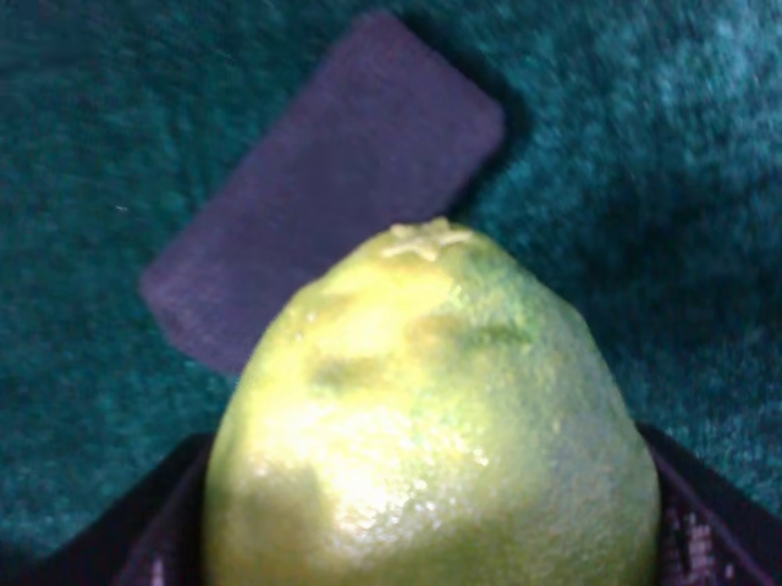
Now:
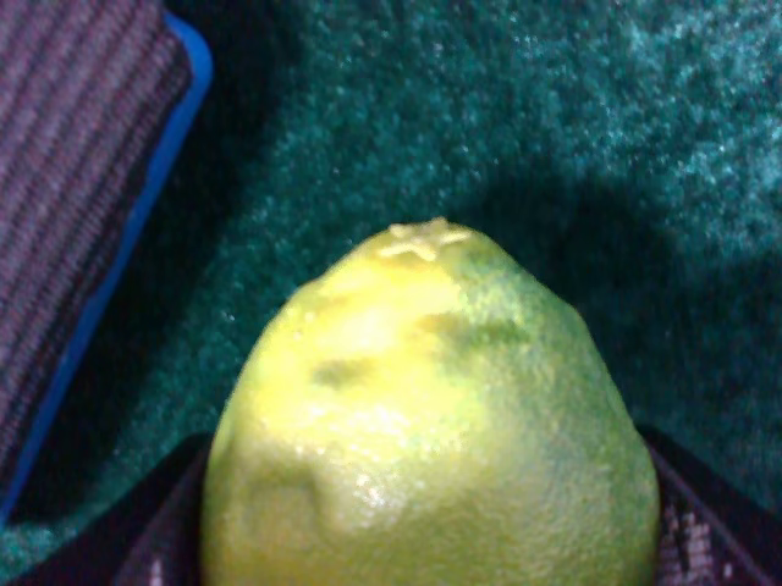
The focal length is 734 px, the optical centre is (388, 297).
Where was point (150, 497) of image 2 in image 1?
on the gripper
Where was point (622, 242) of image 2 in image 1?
[678, 246]
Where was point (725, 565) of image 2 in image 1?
on the gripper
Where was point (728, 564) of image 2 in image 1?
on the gripper
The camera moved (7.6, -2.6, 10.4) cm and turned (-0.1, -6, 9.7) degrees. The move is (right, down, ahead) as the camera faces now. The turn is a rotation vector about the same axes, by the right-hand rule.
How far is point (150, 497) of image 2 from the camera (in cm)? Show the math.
In image 1: it moves with the camera, so can't triangulate
Depth ≈ 9.8 cm
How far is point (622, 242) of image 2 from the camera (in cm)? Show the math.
In image 1: (678, 246)
Lens distortion: small
Without the rotation = (678, 246) rotated by (0.1, 6, -9.7) degrees = (757, 185)
Shift in x = 757 - 622 = 135 px
Pixels from centre = 757 - 388 = 369 px
Depth = (focal length · move right - pixels from centre · move ahead) / shift = (734 · 7.6 - 369 · 10.4) / 135 = (5578.4 - 3837.6) / 135 = 1740.8 / 135 = 12.9 cm
